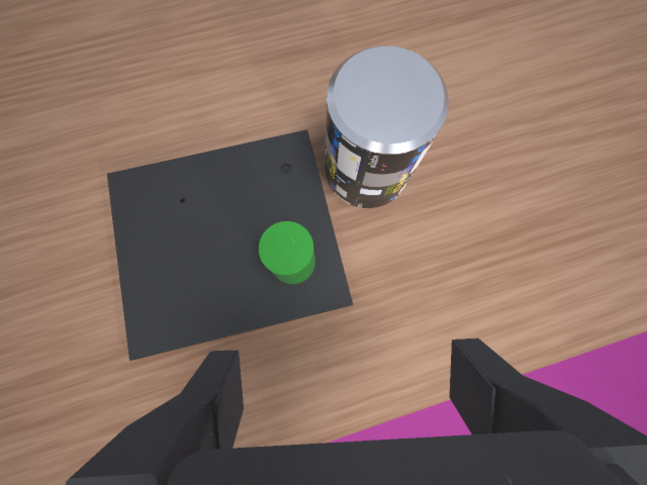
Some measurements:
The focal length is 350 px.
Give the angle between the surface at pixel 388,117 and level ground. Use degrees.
0
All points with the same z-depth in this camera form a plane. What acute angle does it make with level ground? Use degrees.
13
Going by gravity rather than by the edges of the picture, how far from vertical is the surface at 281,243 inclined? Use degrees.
90
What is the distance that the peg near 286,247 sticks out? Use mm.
57
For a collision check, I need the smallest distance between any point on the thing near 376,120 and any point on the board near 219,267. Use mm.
6
